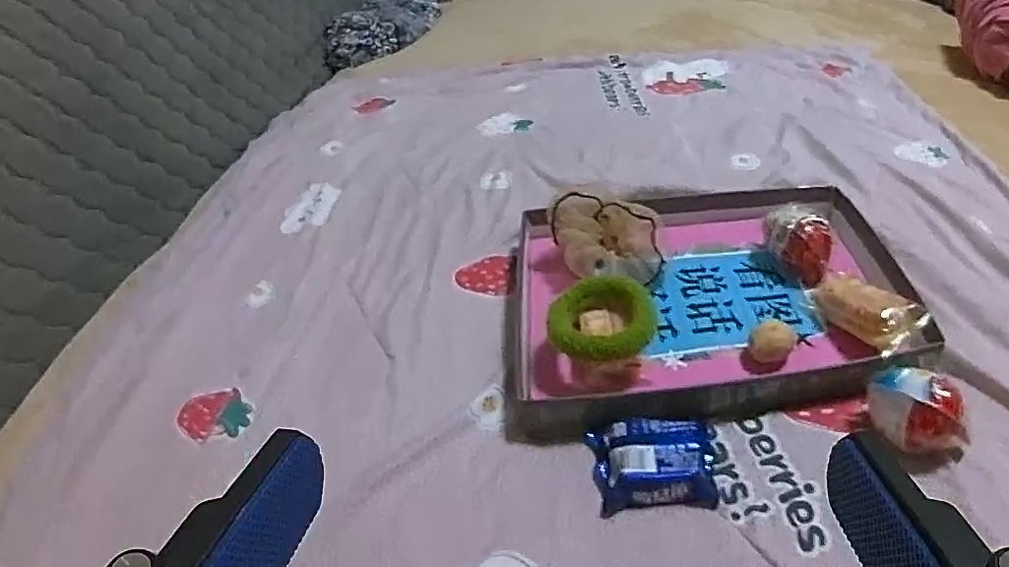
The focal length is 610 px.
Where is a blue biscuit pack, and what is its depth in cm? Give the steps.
Position in the image: (647, 462)
Opposite edges: (595, 469), (713, 460)
Size in pixels = sqrt((713 - 595)^2 + (469 - 460)^2) = 118 px
Physical size: about 7.0 cm
Distance from the camera = focal length * physical size / size in pixels = 610 * 7.0 / 118 = 36.2 cm
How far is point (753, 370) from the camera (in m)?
0.410
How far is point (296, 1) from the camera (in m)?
1.081
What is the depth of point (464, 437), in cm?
37.7
